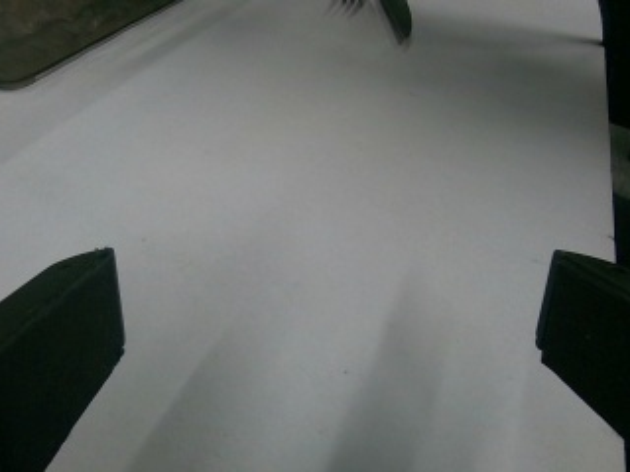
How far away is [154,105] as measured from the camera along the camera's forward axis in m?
0.19

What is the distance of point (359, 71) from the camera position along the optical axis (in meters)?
0.24

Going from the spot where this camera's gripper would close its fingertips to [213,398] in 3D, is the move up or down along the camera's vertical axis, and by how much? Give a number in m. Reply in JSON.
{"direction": "down", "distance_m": 0.039}

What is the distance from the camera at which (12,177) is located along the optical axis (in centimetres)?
15.4

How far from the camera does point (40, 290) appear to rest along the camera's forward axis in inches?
2.68

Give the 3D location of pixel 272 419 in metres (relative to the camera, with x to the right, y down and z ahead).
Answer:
(-0.012, 0.052, 0.120)

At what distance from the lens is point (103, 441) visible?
108mm

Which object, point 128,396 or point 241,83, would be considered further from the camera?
point 241,83

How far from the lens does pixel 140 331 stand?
12.8 centimetres

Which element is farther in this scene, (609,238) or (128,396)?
(609,238)

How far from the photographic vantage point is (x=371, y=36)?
27.5 centimetres

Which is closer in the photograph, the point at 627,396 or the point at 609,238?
the point at 627,396

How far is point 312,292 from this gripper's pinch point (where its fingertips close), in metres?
0.04

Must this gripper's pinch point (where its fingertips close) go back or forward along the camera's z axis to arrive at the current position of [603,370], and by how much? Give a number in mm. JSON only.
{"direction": "back", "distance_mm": 43}

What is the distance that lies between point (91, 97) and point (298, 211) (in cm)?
11.1

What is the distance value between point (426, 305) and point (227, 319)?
2.75 inches

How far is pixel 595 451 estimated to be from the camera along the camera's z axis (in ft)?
0.44

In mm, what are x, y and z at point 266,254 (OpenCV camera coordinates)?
(-18, 7, 154)

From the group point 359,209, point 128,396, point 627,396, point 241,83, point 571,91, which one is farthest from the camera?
point 571,91

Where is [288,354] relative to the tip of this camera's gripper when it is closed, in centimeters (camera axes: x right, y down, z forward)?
(-1.2, 3.0, 1.9)

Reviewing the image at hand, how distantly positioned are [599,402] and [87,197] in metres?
0.16

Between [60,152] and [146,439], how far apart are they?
11.9 centimetres

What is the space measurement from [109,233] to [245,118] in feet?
0.28

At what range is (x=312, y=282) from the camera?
151 millimetres

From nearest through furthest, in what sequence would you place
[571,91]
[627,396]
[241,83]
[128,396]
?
1. [627,396]
2. [128,396]
3. [241,83]
4. [571,91]

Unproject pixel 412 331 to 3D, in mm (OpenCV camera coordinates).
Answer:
(33, 32, 147)

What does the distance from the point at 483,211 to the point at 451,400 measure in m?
0.09
